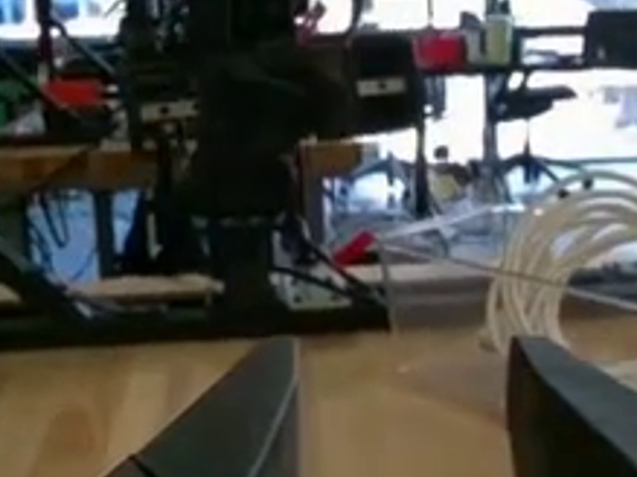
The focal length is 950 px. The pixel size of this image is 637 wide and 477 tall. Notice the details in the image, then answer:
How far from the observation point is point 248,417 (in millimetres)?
85

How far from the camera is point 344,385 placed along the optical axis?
0.67 m

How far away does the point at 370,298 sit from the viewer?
78.2 cm

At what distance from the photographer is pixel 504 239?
70.8 centimetres

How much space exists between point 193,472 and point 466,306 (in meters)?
0.64

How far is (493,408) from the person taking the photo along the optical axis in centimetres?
61.5

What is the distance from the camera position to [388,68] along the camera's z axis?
1.989 feet

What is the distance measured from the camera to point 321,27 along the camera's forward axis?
25.75 inches

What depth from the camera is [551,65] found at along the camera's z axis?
451.4 centimetres

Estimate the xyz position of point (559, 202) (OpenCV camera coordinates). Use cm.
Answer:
(16.4, -2.5, 64.4)

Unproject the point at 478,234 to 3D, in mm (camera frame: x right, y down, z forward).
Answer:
(120, -3, 711)

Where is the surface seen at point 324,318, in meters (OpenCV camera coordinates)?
(0.005, 0.064, 0.768)

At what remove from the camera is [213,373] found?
0.69m

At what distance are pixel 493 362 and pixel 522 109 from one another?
4125 millimetres

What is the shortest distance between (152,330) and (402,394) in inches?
8.89
